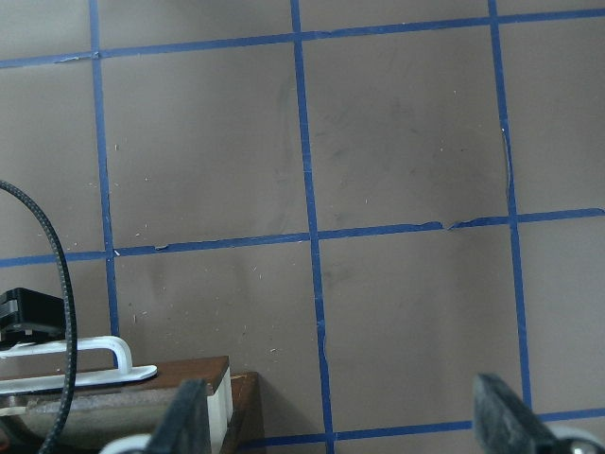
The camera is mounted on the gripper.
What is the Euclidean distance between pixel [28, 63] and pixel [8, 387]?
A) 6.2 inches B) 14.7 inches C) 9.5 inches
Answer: B
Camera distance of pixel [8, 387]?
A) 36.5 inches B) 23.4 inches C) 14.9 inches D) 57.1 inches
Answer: C
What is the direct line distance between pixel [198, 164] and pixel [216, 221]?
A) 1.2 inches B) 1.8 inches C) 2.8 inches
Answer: C
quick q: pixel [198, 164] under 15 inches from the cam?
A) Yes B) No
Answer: B
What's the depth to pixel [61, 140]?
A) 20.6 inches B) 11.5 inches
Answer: A
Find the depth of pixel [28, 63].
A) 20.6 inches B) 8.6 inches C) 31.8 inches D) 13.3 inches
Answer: A
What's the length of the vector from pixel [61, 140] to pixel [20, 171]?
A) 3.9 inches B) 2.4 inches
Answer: B
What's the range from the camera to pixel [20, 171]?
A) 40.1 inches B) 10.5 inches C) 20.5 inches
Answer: C
